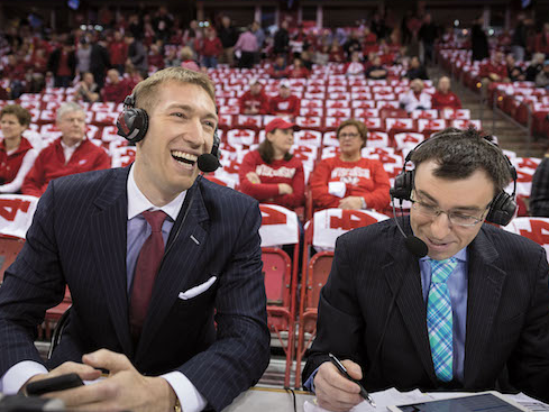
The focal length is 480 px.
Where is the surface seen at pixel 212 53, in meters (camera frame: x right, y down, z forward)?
(-1.74, -4.32, 13.67)

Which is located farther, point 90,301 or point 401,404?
point 90,301

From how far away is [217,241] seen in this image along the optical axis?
1.46 meters

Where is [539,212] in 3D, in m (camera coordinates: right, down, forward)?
(2.17, 0.06, 3.89)

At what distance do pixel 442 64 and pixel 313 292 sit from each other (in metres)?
13.6

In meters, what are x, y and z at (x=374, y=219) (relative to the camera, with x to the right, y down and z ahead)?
(0.64, 0.09, 3.09)

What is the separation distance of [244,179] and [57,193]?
2786 mm

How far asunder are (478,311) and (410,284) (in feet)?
0.70

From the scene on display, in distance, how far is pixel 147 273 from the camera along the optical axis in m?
1.44

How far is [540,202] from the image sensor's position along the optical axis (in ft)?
12.8

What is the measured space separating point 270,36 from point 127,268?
16.8m

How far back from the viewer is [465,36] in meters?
17.9

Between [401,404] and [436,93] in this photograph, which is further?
[436,93]

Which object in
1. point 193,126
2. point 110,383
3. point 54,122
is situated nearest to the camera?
point 110,383

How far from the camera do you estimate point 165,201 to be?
1.50 metres

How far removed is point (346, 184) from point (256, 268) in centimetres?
278

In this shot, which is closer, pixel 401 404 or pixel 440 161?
pixel 401 404

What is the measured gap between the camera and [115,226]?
1.45 m

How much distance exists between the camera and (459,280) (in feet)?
4.89

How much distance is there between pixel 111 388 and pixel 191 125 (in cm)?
75

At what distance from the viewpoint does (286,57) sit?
14.5 metres

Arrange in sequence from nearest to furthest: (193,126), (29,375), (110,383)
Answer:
(110,383)
(29,375)
(193,126)

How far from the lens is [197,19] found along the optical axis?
2048 centimetres
